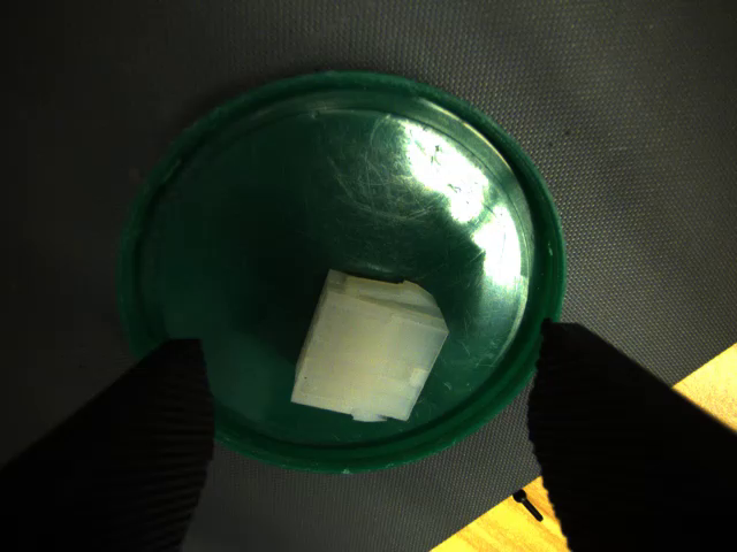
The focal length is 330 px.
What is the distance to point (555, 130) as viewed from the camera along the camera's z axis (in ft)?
0.39

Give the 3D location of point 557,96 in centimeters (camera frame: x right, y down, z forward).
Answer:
(11.2, -11.4, 11.5)

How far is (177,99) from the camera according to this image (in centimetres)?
10.3

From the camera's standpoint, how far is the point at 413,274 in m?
0.13

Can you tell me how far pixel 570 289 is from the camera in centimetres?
13.7

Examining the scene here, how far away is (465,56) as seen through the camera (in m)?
0.11

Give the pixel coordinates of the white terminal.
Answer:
(371, 344)

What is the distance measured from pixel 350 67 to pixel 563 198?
0.394 feet

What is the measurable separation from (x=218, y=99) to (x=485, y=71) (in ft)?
0.43

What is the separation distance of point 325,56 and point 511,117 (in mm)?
94

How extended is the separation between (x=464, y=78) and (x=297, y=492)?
24.5 centimetres

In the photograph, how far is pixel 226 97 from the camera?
10.6 centimetres

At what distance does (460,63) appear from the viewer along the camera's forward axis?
0.368 ft

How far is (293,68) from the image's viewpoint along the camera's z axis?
10.8 cm

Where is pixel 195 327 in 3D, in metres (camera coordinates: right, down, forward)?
(-0.079, 0.019, 0.123)
